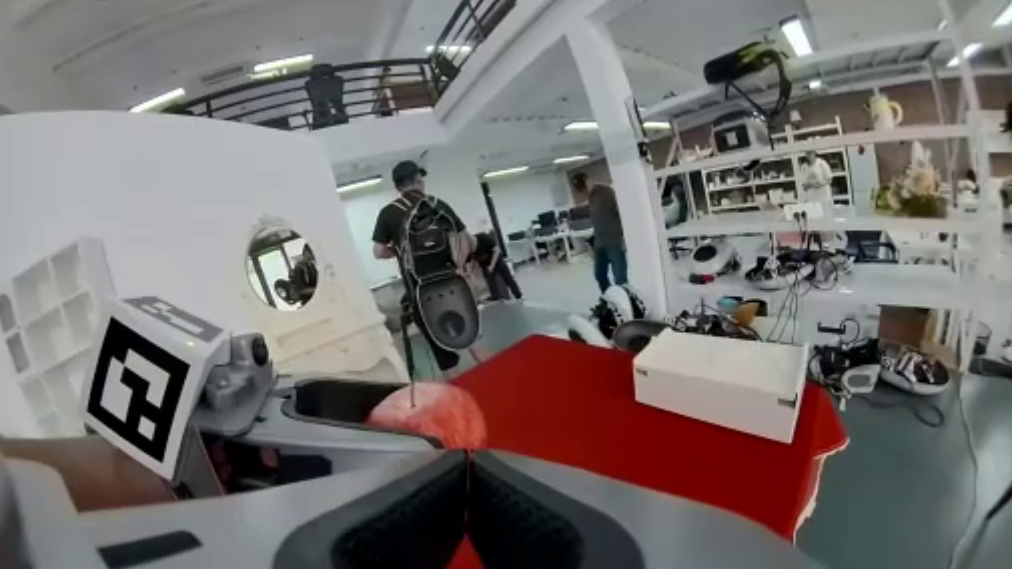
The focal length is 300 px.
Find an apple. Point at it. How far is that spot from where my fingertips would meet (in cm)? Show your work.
Where the fingertips would meet: at (457, 450), depth ≈ 10.7 cm
Apple: at (431, 415), depth ≈ 16.8 cm
Ahead = object depth - fingertip depth = 16.8 - 10.7 = 6.1 cm
Right of the fingertips ≈ -1.9 cm
Down from the fingertips ≈ 0.9 cm
Total distance = sqrt(ahead^2 + right^2 + down^2) = sqrt(6.1^2 + (-1.9)^2 + 0.9^2) = 6.5 cm
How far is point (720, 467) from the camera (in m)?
0.290
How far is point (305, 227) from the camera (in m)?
1.873
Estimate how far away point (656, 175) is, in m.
1.858
